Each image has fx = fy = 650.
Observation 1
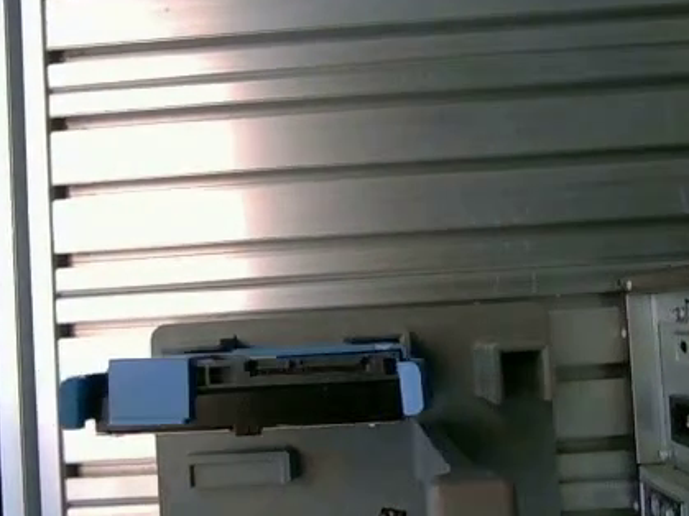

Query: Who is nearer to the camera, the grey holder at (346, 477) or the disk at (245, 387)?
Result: the disk
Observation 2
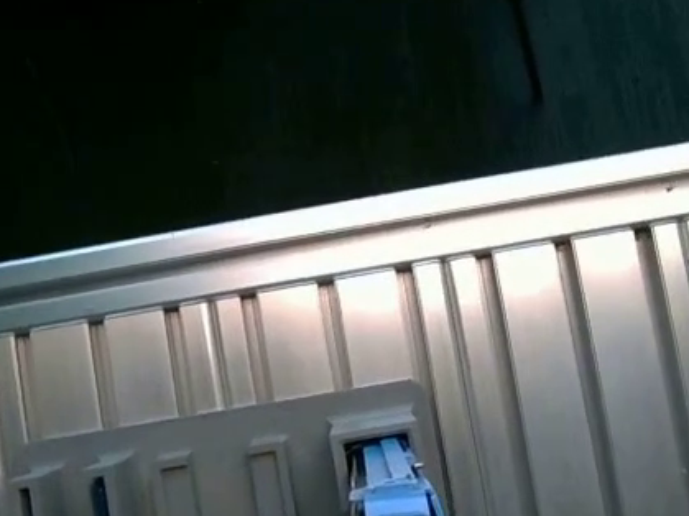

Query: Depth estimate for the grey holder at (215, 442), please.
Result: 0.305 meters
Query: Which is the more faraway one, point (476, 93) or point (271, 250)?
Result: point (476, 93)
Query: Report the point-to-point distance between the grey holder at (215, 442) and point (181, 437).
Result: 0.017 meters
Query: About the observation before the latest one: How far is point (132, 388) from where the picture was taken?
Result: 0.201 meters
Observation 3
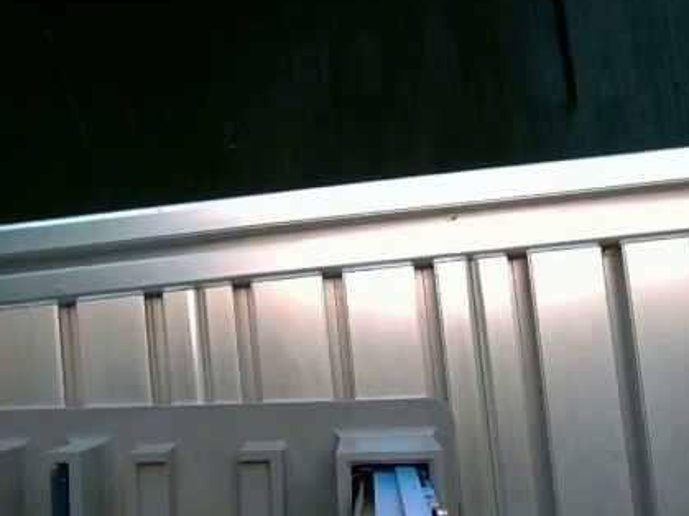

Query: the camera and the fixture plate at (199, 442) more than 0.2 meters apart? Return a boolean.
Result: true
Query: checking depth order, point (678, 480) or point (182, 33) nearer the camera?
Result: point (678, 480)
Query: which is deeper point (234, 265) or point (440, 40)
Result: point (440, 40)
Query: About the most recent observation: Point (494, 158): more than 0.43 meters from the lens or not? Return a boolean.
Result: true
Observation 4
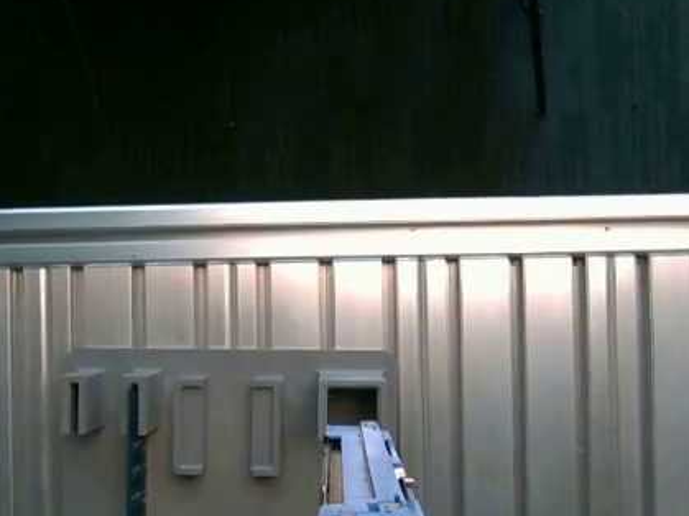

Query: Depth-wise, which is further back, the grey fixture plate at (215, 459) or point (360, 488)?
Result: the grey fixture plate at (215, 459)
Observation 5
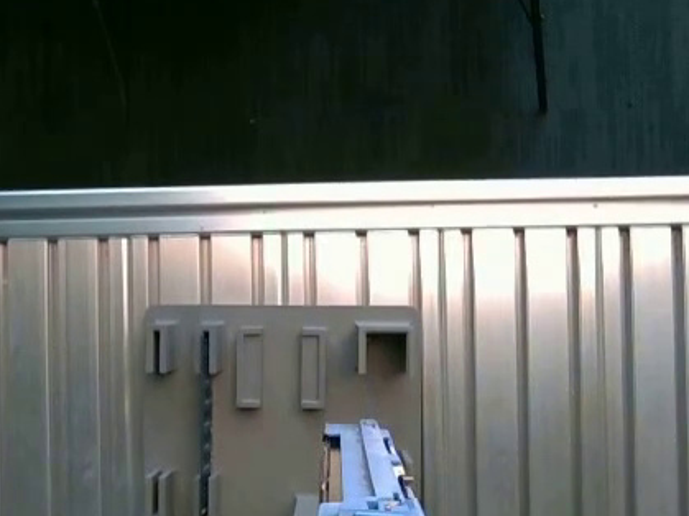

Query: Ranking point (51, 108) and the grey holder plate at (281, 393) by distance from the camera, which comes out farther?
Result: point (51, 108)
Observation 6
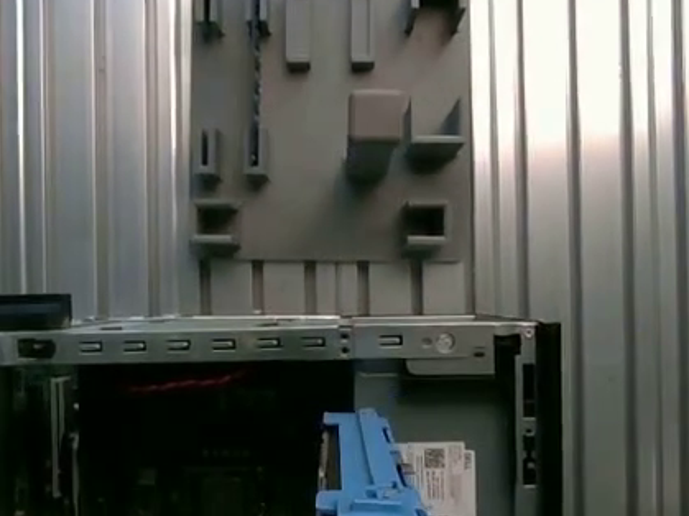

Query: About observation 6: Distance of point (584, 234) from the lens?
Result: 0.489 meters
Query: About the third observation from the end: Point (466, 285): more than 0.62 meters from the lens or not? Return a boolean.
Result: false
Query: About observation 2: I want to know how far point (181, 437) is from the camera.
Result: 0.305 meters
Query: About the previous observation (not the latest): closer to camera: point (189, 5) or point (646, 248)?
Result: point (646, 248)
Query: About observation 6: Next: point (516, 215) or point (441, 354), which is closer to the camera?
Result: point (441, 354)
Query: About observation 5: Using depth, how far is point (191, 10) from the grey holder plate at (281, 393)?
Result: 1.060 meters
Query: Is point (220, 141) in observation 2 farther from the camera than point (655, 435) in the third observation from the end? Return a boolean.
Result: true
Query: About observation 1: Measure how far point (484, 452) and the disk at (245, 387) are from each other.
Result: 0.190 meters
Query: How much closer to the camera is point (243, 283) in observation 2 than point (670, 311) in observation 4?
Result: 0.087 meters
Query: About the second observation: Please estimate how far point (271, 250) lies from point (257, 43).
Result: 0.903 meters
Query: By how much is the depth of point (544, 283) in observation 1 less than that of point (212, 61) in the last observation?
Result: 0.129 meters
